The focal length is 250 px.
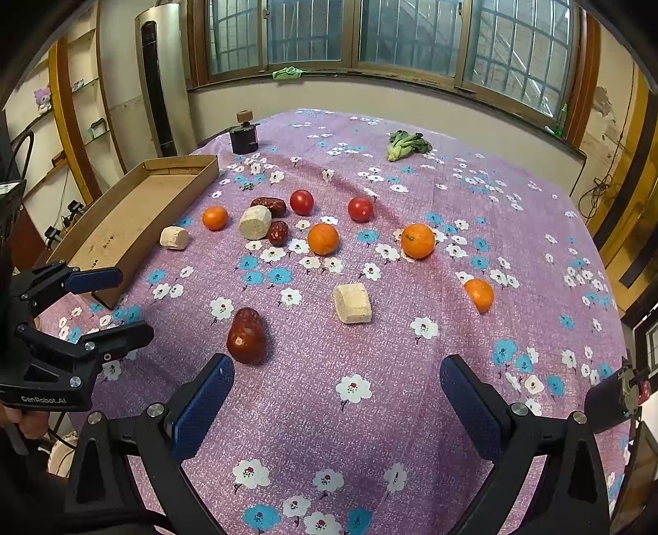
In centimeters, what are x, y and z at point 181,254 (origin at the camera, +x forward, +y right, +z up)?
(26.1, -18.4, 3.4)

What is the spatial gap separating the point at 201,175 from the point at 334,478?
412mm

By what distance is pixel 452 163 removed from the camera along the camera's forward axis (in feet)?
1.475

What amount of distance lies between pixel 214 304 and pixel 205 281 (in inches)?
1.35

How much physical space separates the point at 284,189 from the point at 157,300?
232mm

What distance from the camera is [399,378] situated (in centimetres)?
18.0

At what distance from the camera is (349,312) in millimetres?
194

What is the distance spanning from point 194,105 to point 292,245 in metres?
2.227

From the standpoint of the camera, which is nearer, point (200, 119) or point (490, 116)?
point (490, 116)

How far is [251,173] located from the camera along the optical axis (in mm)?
386

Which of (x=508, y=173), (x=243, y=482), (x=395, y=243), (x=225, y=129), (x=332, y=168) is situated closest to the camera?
(x=243, y=482)

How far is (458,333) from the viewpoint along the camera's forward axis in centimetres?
19.7

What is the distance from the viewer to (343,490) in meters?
0.126

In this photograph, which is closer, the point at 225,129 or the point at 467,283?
the point at 467,283

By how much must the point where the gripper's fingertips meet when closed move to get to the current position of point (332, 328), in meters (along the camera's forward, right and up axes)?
(0.079, -0.004, -0.001)

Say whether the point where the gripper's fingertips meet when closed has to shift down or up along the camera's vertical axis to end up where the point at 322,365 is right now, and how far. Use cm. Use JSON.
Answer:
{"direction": "down", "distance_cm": 2.6}

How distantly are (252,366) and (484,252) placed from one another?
28.7cm

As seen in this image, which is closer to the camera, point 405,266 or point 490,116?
point 405,266

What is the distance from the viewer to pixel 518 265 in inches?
10.34

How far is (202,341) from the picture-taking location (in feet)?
0.637

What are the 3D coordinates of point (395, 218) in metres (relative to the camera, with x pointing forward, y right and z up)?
(0.289, 0.071, 0.077)

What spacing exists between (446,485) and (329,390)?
116 millimetres

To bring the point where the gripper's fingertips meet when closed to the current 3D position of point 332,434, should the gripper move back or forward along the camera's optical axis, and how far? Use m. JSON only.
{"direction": "forward", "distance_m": 0.024}

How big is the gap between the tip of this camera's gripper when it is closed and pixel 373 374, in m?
0.069

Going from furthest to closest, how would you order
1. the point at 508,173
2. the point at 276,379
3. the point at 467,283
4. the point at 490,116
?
the point at 490,116 → the point at 508,173 → the point at 467,283 → the point at 276,379

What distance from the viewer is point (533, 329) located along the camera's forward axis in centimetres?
20.3

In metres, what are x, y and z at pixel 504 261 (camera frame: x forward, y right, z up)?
(0.266, 0.212, 0.028)
